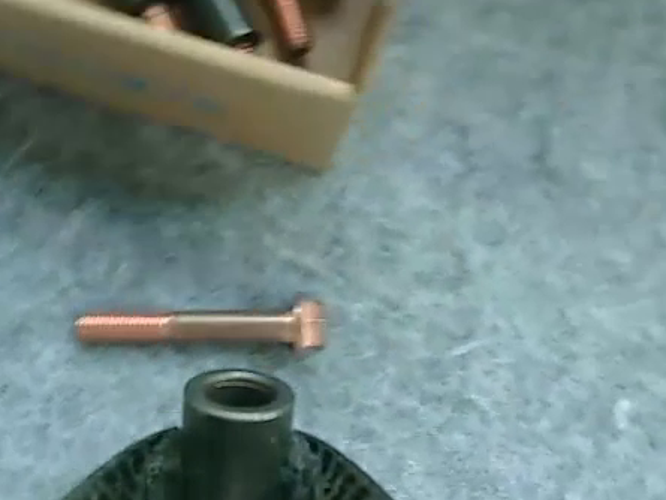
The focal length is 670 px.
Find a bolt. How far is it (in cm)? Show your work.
Location: (301, 328)
Edges: (75, 325), (324, 325)
Apparent size = 324 - 75 = 249 px
Actual size ≈ 7.4 cm
Distance = focal length × actual size / apparent size = 670 × 7.4 / 249 = 19.9 cm
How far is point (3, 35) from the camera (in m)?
0.186
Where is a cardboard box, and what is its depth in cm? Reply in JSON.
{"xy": [29, 17], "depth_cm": 17.1}
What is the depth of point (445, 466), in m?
0.205
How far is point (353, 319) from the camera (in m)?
0.210
